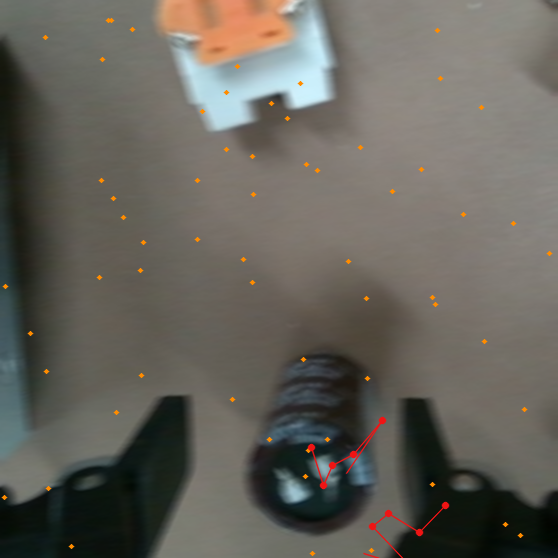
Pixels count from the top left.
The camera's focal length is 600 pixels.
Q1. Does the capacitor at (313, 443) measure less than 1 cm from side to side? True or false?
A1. false

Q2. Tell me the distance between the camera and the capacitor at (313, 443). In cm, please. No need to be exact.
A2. roughly 13 cm

